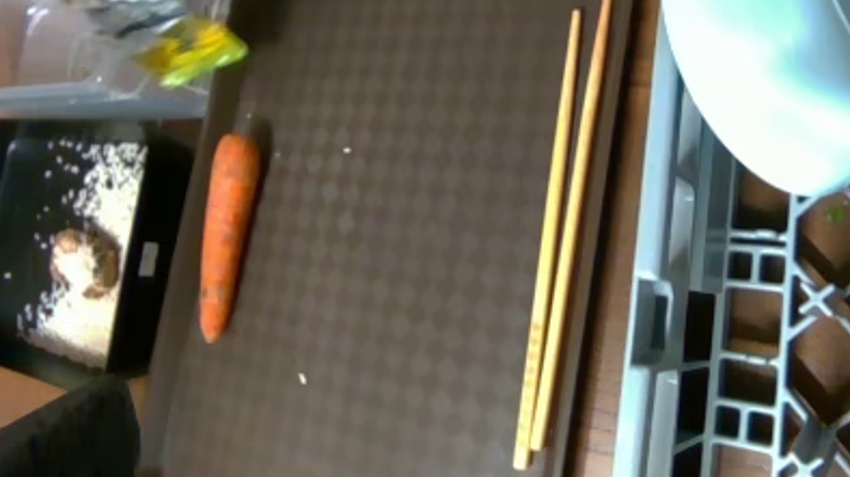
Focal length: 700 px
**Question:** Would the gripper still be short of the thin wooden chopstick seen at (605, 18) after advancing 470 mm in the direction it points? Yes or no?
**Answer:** No

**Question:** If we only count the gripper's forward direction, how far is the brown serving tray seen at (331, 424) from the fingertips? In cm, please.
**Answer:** 23.8 cm

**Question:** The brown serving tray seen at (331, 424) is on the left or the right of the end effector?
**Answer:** Left

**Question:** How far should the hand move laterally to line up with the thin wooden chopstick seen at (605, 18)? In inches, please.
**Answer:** Right: 1.9 in

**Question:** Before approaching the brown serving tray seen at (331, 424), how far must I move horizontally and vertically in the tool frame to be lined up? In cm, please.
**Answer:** Left: 10.5 cm; down: 23.0 cm

